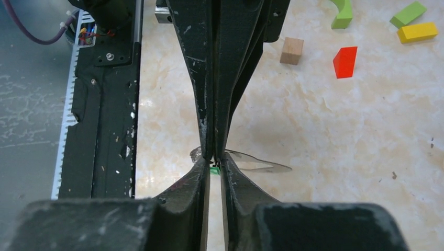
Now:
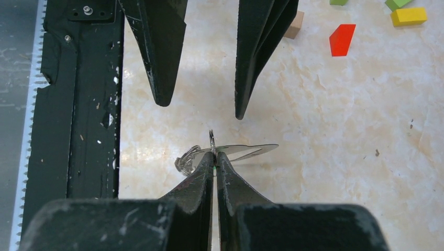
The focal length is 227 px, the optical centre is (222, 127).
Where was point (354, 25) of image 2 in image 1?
[355, 47]
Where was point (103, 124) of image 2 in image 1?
[121, 155]
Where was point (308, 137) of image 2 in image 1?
[317, 161]
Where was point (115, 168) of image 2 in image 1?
[131, 196]
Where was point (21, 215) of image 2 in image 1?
hidden
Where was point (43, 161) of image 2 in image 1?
[70, 190]
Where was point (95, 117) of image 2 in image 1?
[114, 150]
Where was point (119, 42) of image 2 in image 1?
[135, 81]
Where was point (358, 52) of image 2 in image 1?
[365, 72]
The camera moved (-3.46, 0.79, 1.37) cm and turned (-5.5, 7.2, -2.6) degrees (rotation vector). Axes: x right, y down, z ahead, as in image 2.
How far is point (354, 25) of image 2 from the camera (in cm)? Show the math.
Same point in image 1: (355, 47)
Lens distortion: small
Without the rotation = (355, 47) rotated by (5.5, -7.2, 2.6) degrees = (327, 33)
Shift in x = 327 - 354 = -27 px
Pixels from centre = 327 - 222 = 105 px
Depth = (focal length · move right - pixels from centre · move ahead) / shift = (227 · (-3.46) - 105 · 1.37) / (-27) = (-785.42 - 143.85) / (-27) = -929.27 / (-27) = 34.4 cm
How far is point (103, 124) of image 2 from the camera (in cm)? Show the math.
Same point in image 1: (121, 155)
Lens distortion: small
Without the rotation = (121, 155) rotated by (5.5, -7.2, 2.6) degrees = (85, 129)
Shift in x = 85 - 103 = -18 px
Pixels from centre = 85 - 222 = -137 px
Depth = (focal length · move right - pixels from centre · move ahead) / shift = (227 · (-3.46) - (-137) · 1.37) / (-18) = (-785.42 - (-187.69)) / (-18) = -597.73 / (-18) = 33.2 cm
